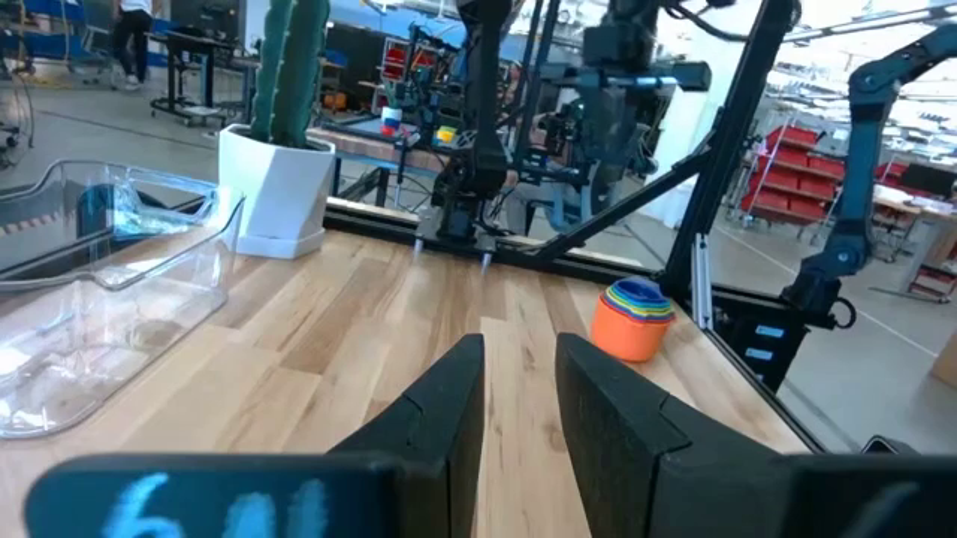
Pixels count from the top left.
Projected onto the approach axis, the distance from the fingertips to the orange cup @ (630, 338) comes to 37.7 centimetres.
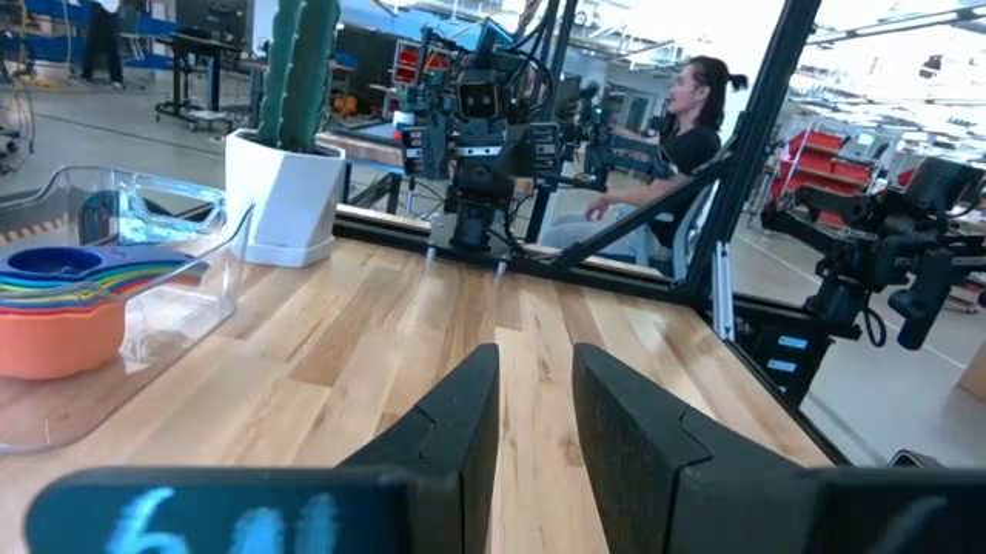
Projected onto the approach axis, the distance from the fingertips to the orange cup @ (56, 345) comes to 19.6 centimetres.
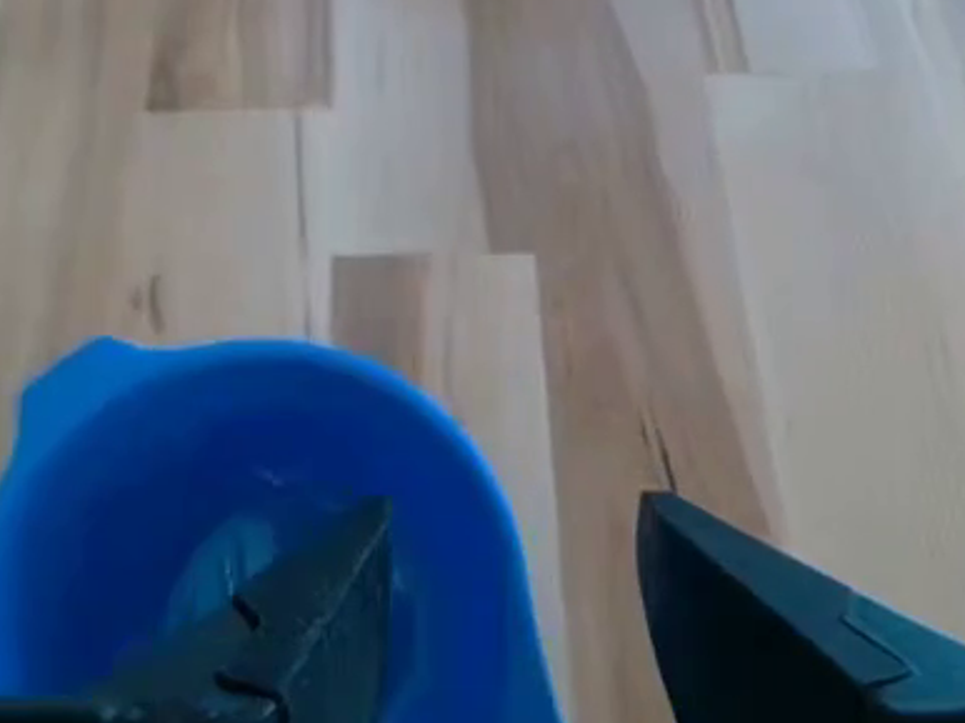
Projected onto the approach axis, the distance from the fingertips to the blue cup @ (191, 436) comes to 1.9 centimetres.
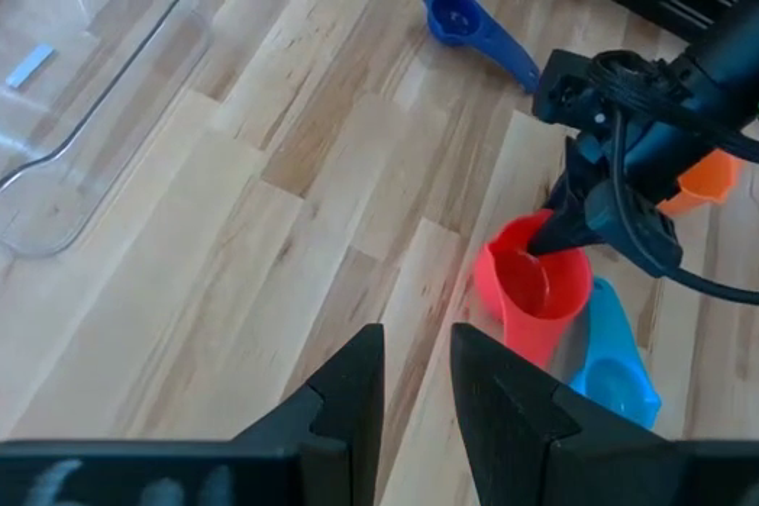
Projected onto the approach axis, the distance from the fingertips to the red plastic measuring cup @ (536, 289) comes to 23.8 centimetres.
